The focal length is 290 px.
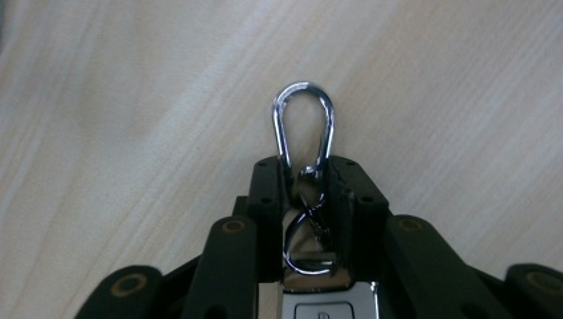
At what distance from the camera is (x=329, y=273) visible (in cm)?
8.7

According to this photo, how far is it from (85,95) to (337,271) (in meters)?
0.109

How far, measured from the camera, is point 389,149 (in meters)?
0.110

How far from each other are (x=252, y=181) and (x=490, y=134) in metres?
0.093

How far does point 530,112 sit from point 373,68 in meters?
0.062

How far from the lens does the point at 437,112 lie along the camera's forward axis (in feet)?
0.352

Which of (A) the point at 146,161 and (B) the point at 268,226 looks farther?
(A) the point at 146,161

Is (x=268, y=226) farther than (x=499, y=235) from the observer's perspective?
No

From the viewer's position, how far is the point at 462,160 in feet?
0.362

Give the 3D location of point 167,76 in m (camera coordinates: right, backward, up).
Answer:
(-0.042, -0.106, 0.031)

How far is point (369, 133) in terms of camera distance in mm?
109

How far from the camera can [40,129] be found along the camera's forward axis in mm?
110

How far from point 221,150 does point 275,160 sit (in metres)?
0.022

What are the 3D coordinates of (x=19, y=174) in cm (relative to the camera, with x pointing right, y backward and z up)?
(-10.3, -11.3, -0.6)

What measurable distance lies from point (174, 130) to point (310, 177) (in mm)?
55

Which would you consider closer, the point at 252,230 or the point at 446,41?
the point at 252,230

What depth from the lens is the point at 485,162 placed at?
0.110 metres

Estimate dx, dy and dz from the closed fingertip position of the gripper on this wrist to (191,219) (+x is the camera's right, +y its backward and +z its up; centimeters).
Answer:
(-4.6, -0.2, -1.7)

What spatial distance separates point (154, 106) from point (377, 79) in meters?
0.084

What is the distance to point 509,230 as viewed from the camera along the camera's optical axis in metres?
0.115

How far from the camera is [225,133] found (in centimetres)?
10.9

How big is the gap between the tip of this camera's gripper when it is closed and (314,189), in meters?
0.020

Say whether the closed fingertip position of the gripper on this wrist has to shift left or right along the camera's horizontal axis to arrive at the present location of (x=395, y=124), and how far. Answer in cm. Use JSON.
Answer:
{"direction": "right", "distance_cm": 3.3}

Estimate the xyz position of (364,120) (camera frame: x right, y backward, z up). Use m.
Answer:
(0.031, -0.108, 0.015)

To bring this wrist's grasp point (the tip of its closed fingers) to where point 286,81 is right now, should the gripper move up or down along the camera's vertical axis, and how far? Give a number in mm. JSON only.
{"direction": "up", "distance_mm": 36}
